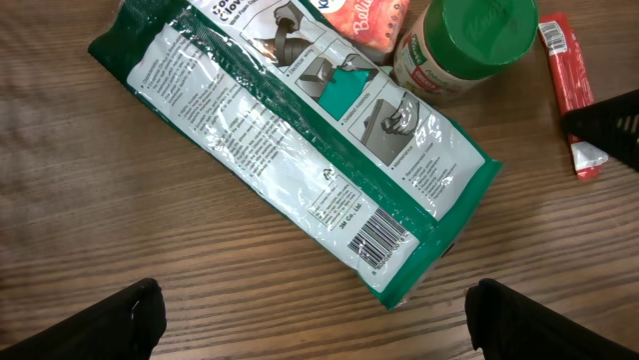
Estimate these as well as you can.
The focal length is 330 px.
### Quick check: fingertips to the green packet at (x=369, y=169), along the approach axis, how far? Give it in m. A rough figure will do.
0.13 m.

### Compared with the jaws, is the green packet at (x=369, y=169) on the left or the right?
Right.

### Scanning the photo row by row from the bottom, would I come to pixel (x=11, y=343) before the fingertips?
Yes.

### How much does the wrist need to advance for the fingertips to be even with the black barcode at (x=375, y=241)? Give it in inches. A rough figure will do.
5 in.

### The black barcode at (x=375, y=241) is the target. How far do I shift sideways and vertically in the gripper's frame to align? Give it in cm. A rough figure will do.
4 cm right; 7 cm down.

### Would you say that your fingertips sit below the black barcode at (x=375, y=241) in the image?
Yes.

